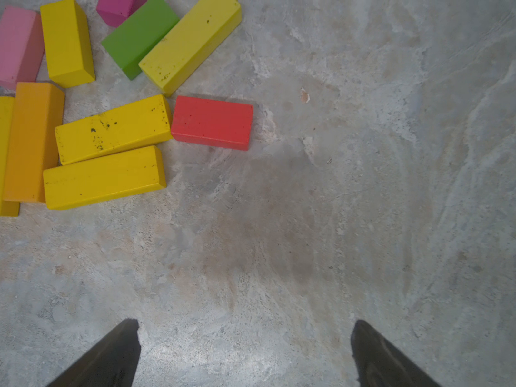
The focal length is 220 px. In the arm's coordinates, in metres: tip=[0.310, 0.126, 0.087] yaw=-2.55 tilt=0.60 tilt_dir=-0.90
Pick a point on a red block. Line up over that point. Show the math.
Red block: pixel (212, 121)
Spot straight below the gripper: (249, 289)
Gap right in the picture ≈ -0.028 m
Gap up in the picture ≈ 0.119 m
Picture right, in the arm's axes = (cos(yaw), sin(yaw)) = (cos(-2.55), sin(-2.55)) = (-0.830, -0.558)
Picture up, in the arm's axes = (-sin(yaw), cos(yaw)) = (0.558, -0.830)
Move = gap right × picture right + gap up × picture up = -0.028 × (-0.830, -0.558) + 0.119 × (0.558, -0.830) = (0.090, -0.083) m
Target = tip + move = (0.310, 0.126) + (0.090, -0.083) = (0.400, 0.043) m
Length of the move = √(0.090² + (-0.083)²) = 0.122 m
Lined up to begin with (within 0.02 m)? 0.122 ≥ 0.02, so no
